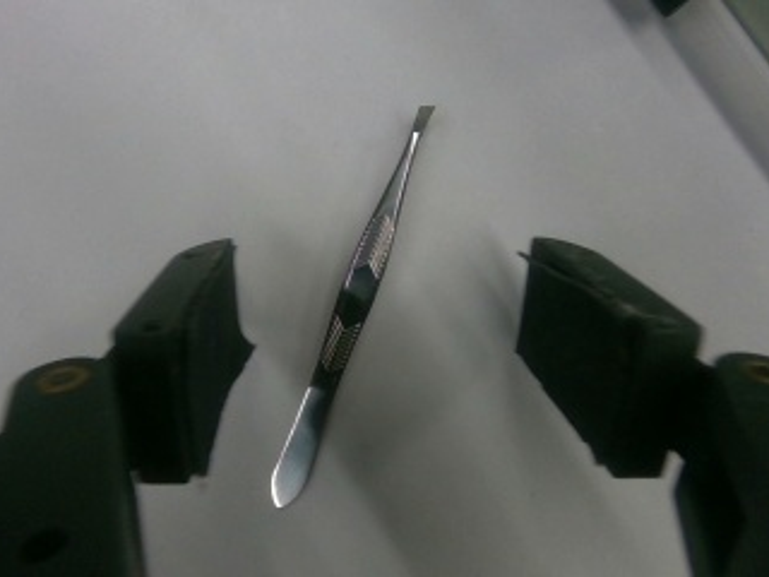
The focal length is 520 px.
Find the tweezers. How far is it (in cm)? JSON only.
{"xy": [366, 270], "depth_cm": 11.0}
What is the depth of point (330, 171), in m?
0.112
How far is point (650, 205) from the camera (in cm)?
11.1
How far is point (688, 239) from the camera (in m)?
0.111
